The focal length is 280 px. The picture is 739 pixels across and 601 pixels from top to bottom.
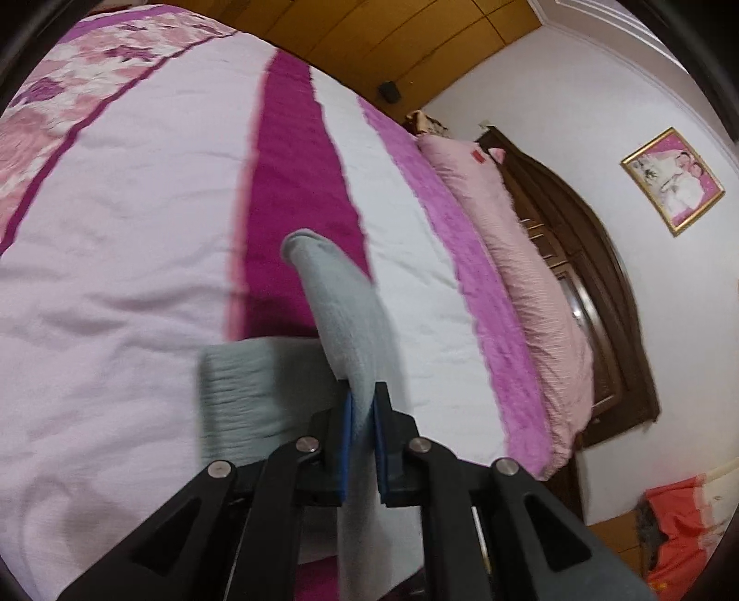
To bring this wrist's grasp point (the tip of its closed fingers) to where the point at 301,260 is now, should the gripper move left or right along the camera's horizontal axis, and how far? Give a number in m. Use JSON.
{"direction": "left", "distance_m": 0.028}

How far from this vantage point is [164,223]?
183mm

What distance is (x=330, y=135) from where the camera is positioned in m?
0.52

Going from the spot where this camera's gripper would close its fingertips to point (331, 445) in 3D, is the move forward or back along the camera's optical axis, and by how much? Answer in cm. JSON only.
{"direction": "back", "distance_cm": 5.2}

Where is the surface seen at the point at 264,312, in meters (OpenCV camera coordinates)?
(-0.075, -0.003, 0.222)

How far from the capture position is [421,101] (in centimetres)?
217.9

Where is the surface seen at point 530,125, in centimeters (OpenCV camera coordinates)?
(125.9, -137.7, 142.4)

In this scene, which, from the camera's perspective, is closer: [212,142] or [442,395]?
[212,142]

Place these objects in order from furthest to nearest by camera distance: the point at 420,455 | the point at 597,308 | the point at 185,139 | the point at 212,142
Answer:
the point at 597,308 → the point at 212,142 → the point at 185,139 → the point at 420,455

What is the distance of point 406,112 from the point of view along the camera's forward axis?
2279mm

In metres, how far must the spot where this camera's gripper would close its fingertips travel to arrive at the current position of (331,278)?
0.05

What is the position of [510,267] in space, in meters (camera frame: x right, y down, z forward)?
(0.556, -0.176, 0.914)

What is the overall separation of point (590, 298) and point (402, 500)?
153.7 centimetres

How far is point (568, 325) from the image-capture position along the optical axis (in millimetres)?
831

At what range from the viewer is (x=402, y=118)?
2.33m

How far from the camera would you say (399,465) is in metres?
0.07

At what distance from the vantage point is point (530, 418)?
590 millimetres

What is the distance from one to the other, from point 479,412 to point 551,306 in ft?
2.23

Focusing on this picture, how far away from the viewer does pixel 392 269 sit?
0.41m

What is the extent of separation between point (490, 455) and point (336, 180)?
1.676 feet

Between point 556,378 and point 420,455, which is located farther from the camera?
point 556,378

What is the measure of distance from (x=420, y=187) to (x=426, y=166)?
1.456 ft

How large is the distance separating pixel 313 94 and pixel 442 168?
780mm

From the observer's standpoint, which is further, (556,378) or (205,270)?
(556,378)

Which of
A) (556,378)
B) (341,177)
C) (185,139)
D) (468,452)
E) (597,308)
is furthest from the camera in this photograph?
(597,308)

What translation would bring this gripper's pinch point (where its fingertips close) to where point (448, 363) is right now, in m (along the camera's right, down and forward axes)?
(0.135, 0.036, 0.272)

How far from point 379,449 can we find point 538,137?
2.23 metres
